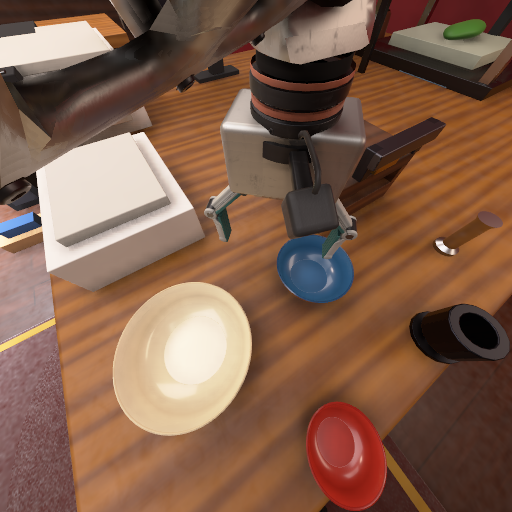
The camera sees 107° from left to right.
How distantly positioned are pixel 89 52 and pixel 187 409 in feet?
2.694

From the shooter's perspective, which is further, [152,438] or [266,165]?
[152,438]

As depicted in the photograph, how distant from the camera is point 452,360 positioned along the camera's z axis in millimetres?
286

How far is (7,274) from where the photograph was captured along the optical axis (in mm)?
1230

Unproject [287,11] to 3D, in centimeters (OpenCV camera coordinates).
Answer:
(1.1, -8.2, 6.3)

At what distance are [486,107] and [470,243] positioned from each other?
72.9 cm

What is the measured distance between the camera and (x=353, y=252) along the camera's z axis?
0.390m

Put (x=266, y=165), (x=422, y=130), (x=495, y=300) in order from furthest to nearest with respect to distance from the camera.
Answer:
1. (x=495, y=300)
2. (x=422, y=130)
3. (x=266, y=165)

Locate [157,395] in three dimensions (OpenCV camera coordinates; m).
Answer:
(-0.134, 0.190, 0.255)

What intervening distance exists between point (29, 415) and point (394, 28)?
3.062 meters

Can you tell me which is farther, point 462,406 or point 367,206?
point 462,406

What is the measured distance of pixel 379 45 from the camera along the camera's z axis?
94.0 centimetres

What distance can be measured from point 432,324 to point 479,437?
1.160 metres

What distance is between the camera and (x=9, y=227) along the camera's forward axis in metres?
1.246

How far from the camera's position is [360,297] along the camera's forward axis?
0.343m

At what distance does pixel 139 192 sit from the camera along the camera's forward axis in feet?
1.059

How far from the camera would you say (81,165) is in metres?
0.360

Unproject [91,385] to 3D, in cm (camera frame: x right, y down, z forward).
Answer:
(-24.4, 19.2, 27.8)

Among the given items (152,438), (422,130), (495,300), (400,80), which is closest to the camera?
(152,438)

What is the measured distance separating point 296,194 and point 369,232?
0.398 meters

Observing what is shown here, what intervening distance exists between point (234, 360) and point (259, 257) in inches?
7.47

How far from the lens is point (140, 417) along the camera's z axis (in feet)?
0.714

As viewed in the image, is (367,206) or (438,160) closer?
(367,206)
